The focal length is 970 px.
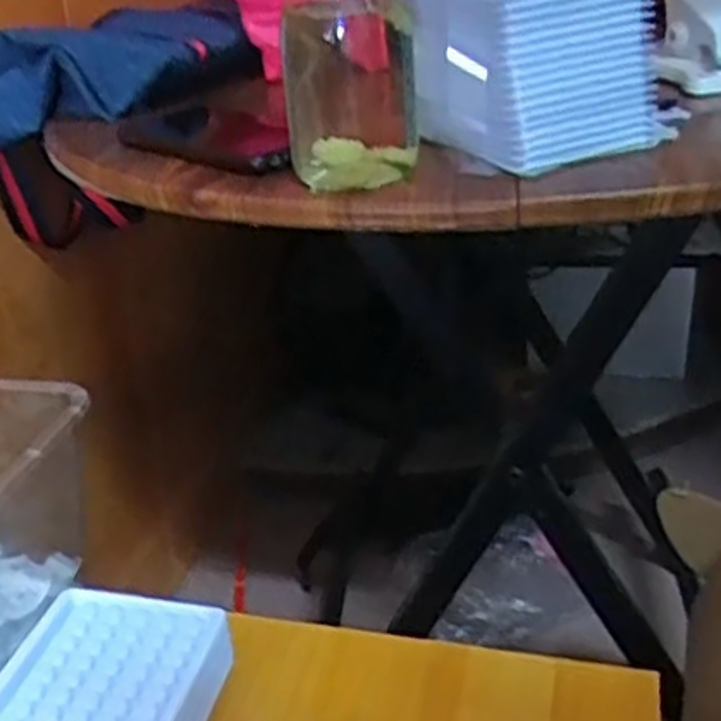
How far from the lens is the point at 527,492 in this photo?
0.80 metres

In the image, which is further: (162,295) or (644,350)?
(644,350)

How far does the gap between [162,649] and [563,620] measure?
0.81 m

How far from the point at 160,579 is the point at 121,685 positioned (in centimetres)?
88.5

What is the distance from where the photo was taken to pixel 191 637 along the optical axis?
499 millimetres

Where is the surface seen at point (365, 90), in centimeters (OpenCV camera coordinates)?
(0.2, -15.1, 54.8)

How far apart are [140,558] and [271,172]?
86.2 centimetres

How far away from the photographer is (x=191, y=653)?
1.608ft

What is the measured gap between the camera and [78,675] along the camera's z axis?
1.573 feet

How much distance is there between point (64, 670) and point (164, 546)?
0.85 meters

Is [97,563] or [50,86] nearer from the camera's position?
[50,86]

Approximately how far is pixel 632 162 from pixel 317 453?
0.97 meters

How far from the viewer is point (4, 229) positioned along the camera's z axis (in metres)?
0.90

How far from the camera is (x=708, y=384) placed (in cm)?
166.6

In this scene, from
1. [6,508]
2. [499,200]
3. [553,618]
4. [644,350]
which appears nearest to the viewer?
[499,200]

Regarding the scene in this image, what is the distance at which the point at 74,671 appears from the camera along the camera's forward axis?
1.583ft

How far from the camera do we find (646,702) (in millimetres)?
517

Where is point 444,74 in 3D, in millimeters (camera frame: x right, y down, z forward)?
(47, -161, 556)

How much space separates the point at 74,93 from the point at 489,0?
0.37 meters

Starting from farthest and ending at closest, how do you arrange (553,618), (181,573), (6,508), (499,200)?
1. (181,573)
2. (553,618)
3. (6,508)
4. (499,200)

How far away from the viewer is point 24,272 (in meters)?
0.96

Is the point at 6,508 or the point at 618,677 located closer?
the point at 618,677

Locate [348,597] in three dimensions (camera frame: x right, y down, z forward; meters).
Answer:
(-0.017, 0.316, 1.293)
